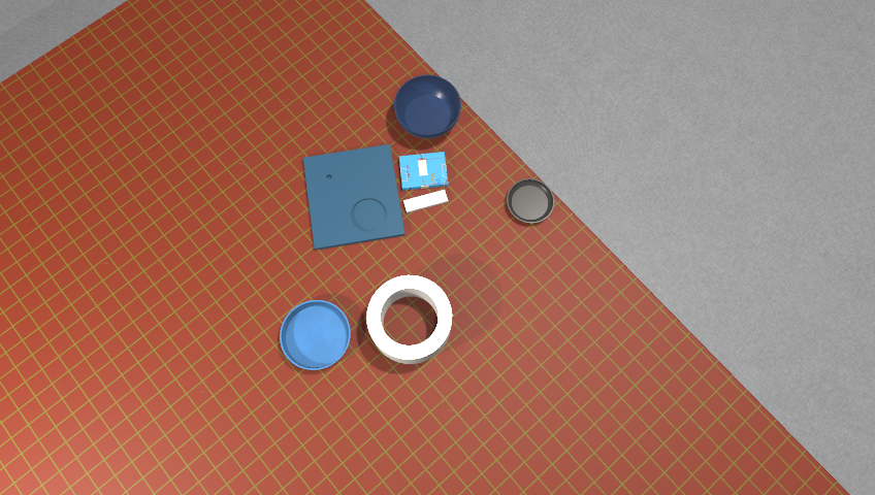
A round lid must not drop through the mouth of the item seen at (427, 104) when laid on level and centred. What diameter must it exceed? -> About 10 cm
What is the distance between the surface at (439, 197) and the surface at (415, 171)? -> About 5 cm
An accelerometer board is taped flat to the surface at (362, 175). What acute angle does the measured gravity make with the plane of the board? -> About 90°
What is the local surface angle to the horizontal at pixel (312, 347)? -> About 0°
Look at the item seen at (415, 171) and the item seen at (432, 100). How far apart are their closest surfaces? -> About 2 cm
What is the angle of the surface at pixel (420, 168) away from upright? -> About 90°
